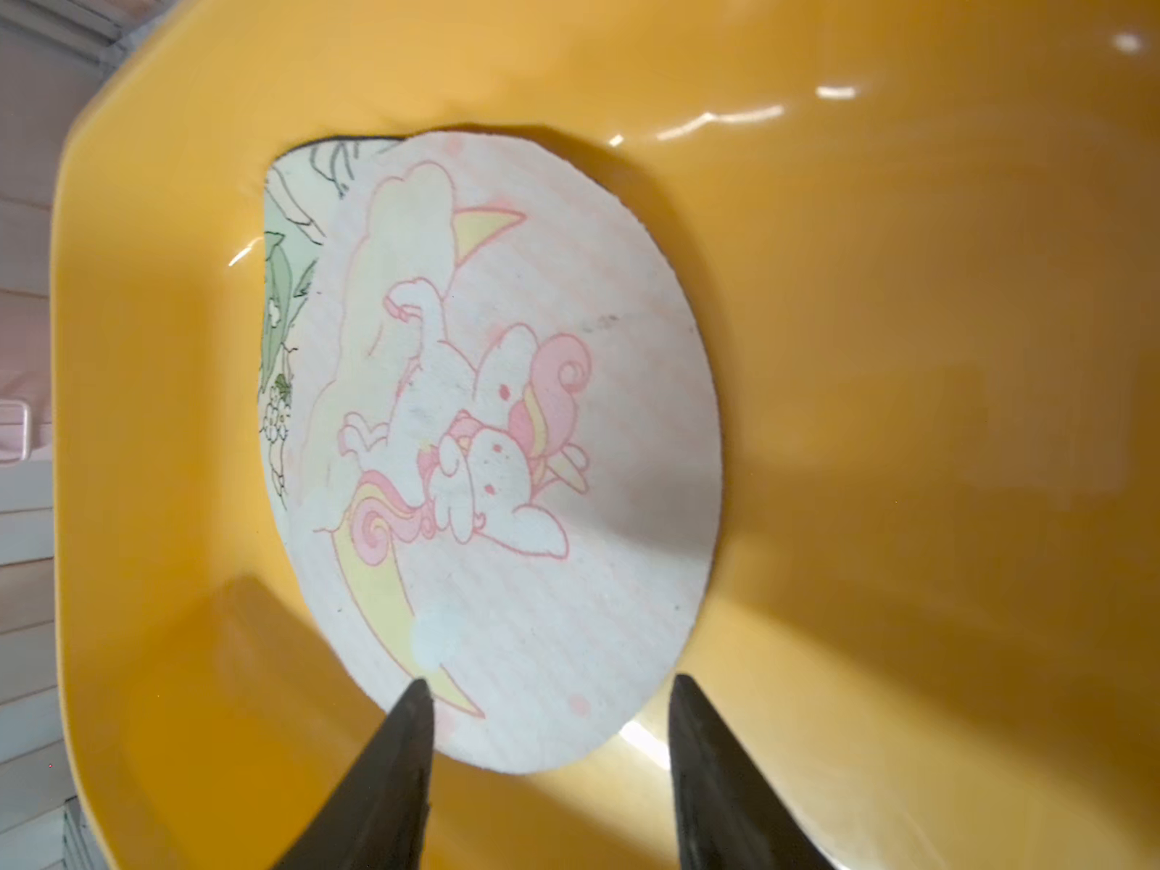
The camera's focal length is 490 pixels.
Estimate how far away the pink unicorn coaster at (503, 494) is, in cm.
13.3
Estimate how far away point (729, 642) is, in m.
0.111
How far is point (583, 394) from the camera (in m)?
0.121
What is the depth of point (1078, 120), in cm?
7.8
